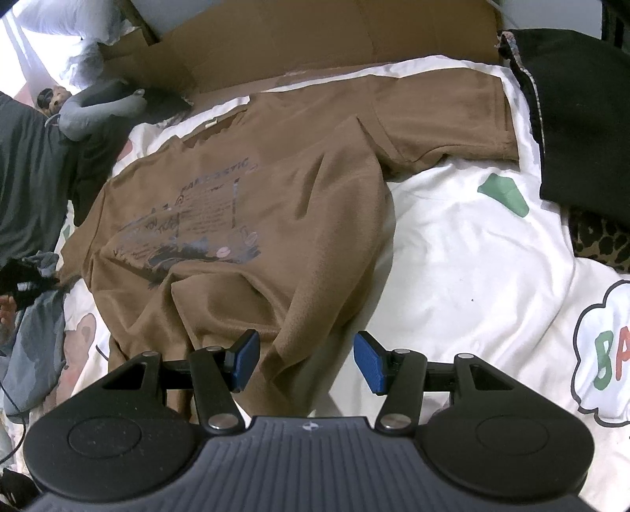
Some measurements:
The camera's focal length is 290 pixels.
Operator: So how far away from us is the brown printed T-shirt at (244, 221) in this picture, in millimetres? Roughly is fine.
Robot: 314
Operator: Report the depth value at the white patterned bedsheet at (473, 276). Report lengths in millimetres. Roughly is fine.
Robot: 217
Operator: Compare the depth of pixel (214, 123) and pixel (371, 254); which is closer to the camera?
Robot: pixel (371, 254)
